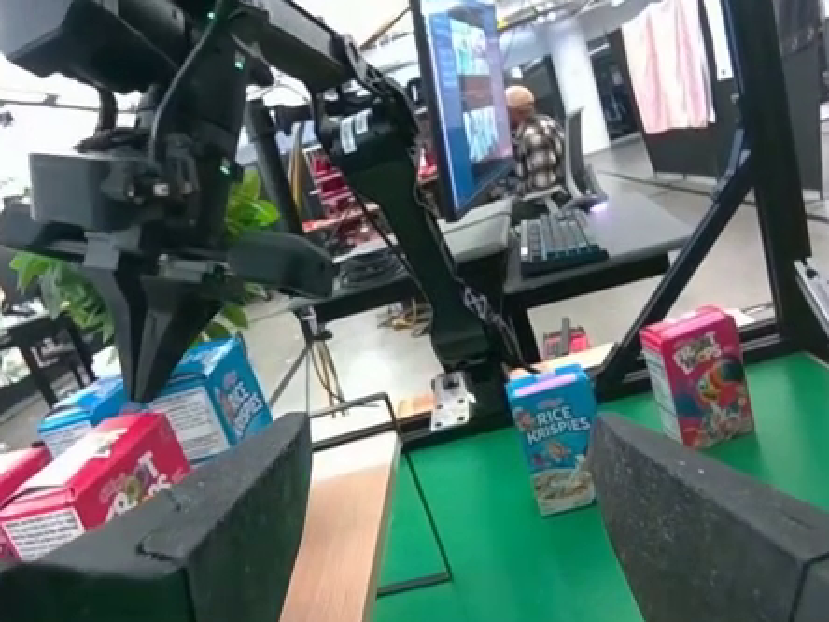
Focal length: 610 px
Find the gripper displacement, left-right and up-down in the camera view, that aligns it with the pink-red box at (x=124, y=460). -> Left by 12.8 cm and down by 8.4 cm
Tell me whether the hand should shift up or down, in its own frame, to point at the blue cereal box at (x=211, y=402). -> Down
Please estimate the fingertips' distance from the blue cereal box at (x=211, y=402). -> 26.4 cm
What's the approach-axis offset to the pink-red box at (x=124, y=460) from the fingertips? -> 12.7 cm
